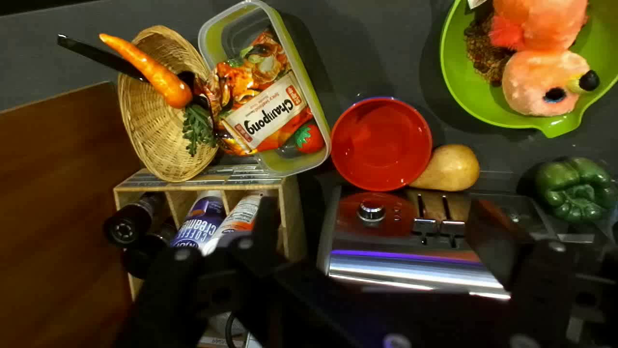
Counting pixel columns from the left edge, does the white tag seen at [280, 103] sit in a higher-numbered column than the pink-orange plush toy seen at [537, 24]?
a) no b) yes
a)
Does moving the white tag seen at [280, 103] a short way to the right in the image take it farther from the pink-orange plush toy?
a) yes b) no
b)
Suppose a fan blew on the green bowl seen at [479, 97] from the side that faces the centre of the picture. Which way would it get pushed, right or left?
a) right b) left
a)
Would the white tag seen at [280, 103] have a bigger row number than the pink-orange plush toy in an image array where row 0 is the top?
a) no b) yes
b)
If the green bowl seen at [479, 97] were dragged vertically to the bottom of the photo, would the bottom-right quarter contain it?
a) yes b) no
a)
